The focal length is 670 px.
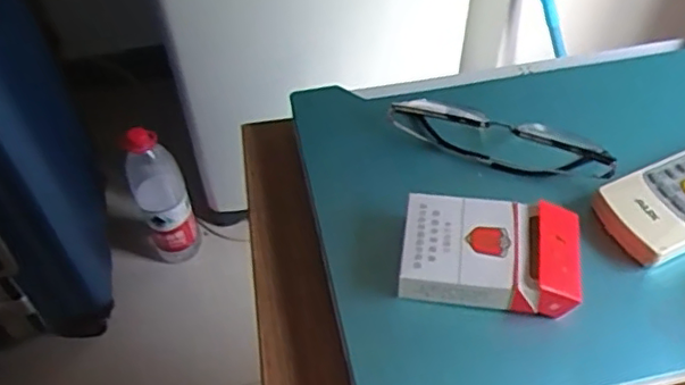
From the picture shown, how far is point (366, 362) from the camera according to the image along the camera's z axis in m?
0.361

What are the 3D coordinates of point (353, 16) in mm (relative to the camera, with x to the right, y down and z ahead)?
(21, -328, 1254)

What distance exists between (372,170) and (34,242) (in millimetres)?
744

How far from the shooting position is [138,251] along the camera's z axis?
1355 millimetres

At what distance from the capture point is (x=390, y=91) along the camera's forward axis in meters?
0.497

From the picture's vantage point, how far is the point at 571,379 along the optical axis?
34.7cm

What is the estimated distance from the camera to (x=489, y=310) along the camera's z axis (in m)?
0.371

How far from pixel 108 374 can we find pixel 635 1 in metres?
1.203

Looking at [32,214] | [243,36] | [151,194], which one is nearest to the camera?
[32,214]

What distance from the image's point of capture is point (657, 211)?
39.2 cm

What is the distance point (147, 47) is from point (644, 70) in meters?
1.220

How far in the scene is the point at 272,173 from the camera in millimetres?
484

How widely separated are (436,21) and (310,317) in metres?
0.915

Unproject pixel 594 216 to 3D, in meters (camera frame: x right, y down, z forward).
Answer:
(0.157, 0.015, 0.419)

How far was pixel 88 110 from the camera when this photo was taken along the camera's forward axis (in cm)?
171.0

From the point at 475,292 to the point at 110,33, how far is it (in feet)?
4.370

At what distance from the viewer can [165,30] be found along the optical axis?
1.428 m

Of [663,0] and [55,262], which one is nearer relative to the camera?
[55,262]

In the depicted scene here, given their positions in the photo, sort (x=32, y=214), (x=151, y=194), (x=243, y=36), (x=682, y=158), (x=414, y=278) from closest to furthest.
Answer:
(x=414, y=278) → (x=682, y=158) → (x=32, y=214) → (x=151, y=194) → (x=243, y=36)

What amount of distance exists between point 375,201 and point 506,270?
0.407ft

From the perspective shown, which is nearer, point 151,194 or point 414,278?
point 414,278

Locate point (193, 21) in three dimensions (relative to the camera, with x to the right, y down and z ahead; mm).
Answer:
(-302, -348, 1365)

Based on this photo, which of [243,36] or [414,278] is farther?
[243,36]
